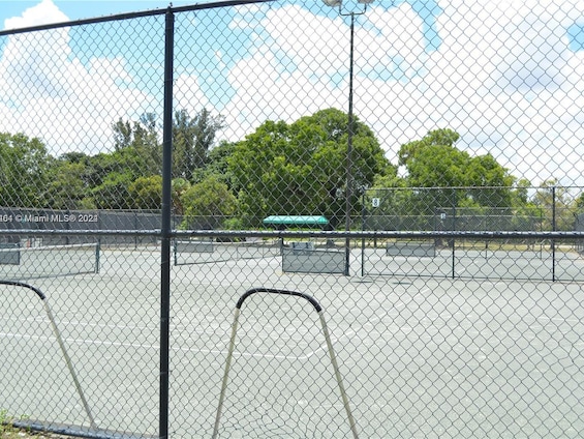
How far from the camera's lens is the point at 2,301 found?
11975 mm

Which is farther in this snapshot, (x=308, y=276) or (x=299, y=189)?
(x=308, y=276)

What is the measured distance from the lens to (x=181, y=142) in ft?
14.7

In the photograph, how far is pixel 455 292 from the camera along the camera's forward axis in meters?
15.8

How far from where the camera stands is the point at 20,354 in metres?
7.45

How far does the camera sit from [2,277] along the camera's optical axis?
55.1 ft

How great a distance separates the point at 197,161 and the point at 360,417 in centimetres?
253

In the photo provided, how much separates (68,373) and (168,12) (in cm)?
431

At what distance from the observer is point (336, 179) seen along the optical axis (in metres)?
5.08

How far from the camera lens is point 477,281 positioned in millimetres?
16180

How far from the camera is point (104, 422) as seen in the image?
489cm

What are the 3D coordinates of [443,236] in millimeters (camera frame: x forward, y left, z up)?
(3370, -859, -96)

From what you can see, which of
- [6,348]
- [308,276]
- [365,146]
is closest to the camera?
[365,146]

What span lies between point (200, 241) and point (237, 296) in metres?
9.51

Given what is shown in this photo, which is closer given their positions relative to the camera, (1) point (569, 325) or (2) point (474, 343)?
(2) point (474, 343)

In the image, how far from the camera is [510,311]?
11943 millimetres

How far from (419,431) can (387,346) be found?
335 cm

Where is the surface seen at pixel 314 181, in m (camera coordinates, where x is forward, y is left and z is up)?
(4.90, -0.19, 0.31)

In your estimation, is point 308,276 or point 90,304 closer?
point 90,304

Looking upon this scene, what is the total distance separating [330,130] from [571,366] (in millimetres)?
4583

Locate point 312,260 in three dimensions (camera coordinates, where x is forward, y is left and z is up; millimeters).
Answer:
(17683, -613, -1208)

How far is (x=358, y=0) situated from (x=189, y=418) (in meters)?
3.52

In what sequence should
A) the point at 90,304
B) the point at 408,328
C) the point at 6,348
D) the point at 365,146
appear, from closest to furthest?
the point at 365,146 → the point at 6,348 → the point at 408,328 → the point at 90,304
